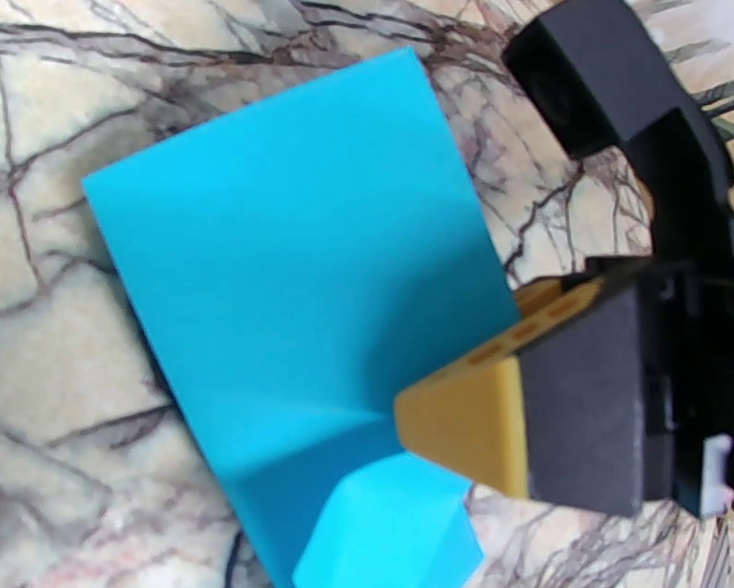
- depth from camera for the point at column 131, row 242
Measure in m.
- ~0.157 m
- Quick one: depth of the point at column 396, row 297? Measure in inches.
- ~6.7 in
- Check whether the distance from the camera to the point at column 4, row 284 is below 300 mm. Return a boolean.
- true
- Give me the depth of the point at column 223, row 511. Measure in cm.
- ~17.1 cm
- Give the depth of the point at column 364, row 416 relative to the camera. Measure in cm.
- ~17.0 cm
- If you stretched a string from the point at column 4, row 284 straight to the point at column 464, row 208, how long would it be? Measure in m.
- ~0.126 m
